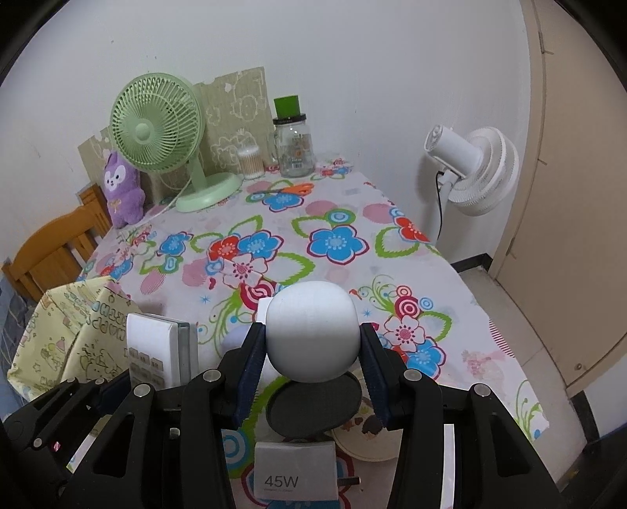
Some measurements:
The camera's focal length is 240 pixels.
Query: Compute the depth of the spot at x=492, y=373 in camera coordinates. No need to be exact.
Result: about 16 centimetres
Query: For this image, determine the depth of the white rounded case near x=312, y=337. No need to be exact.
Result: about 11 centimetres
Query: What depth does the camera see the round patterned compact near x=363, y=435 at? No need to be exact.
Result: about 14 centimetres
Query: dist the spot at x=257, y=89 to the spot at x=492, y=373? No need to be exact.
Result: about 70 centimetres
Query: checking depth order, the spot at x=277, y=239 or the spot at x=213, y=170 nearer the camera?
Result: the spot at x=277, y=239
Query: what is distance of the spot at x=257, y=89 to the camera
No need to be exact.
Result: about 47 centimetres
Query: I'm trying to figure out if the spot at x=203, y=78 or the spot at x=156, y=337 is closer to the camera. Which?
Result: the spot at x=156, y=337
